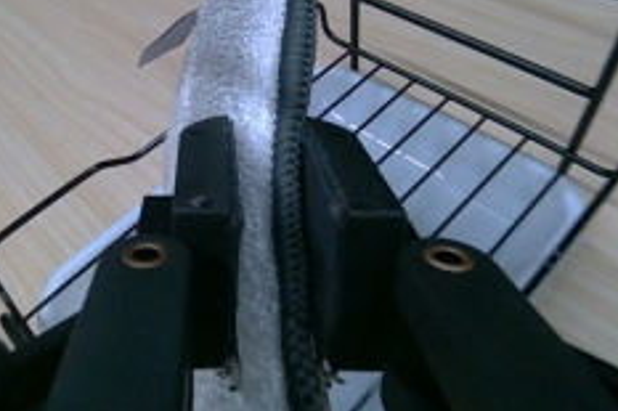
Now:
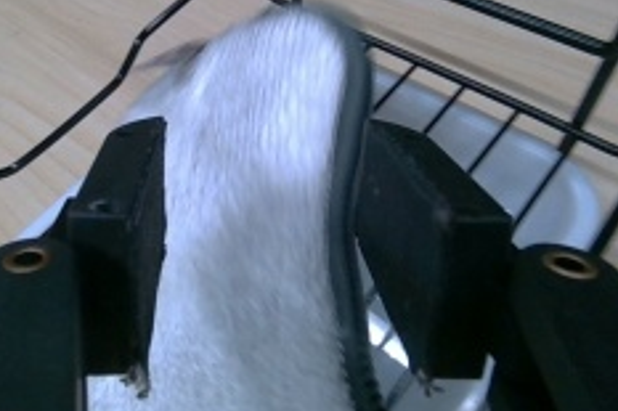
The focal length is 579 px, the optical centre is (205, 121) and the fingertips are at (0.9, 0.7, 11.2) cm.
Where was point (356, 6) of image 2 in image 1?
[400, 50]
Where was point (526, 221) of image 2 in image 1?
[524, 223]
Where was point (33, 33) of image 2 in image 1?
[126, 55]
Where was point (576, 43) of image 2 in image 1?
[569, 87]
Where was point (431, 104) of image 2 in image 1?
[457, 130]
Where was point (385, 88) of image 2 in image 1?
[421, 116]
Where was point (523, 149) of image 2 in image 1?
[529, 168]
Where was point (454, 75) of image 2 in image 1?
[479, 108]
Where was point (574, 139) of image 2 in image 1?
[569, 161]
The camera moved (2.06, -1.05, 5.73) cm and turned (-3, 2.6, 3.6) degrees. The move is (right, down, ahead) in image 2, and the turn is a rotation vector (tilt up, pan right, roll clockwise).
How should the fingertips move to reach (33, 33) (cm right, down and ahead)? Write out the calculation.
In image 1: (126, 55)
Lens distortion: small
Without the rotation = (126, 55) rotated by (3, -2.6, -3.6) degrees = (93, 29)
Parallax in x = 93 - 33 = 60 px
Pixels from centre = 93 - 205 = -112 px
Depth = (focal length * move right - pixels from centre * move ahead) / parallax = (579 * 2.06 - (-112) * 5.73) / 60 = (1192.74 - (-641.76)) / 60 = 1834.5 / 60 = 30.6 cm
Right of the camera = (x - centre x) * depth / focal length = (33 - 205) * 30.6 / 579 = -9.1 cm
Down from the camera = (y - centre y) * depth / focal length = (33 - 121) * 30.6 / 579 = -4.7 cm
Offset = (right, down, depth) - fingertips = (-9.1, -4.7, 30.6) - (0.9, 0.7, 11.2) = (-10.0, -5.4, 19.4) cm
Between the fingers? no
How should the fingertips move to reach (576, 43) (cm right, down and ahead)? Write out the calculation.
In image 1: (569, 87)
Lens distortion: small
Without the rotation = (569, 87) rotated by (3, -2.6, -3.6) degrees = (531, 36)
Parallax in x = 531 - 576 = -45 px
Pixels from centre = 531 - 205 = 326 px
Depth = (focal length * move right - pixels from centre * move ahead) / parallax = (579 * 2.06 - 326 * 5.73) / (-45) = (1192.74 - 1867.98) / (-45) = -675.24 / (-45) = 15.0 cm
Right of the camera = (x - centre x) * depth / focal length = (576 - 205) * 15.0 / 579 = 9.6 cm
Down from the camera = (y - centre y) * depth / focal length = (43 - 121) * 15.0 / 579 = -2.0 cm
Offset = (right, down, depth) - fingertips = (9.6, -2.0, 15.0) - (0.9, 0.7, 11.2) = (8.7, -2.7, 3.8) cm
Between the fingers? no
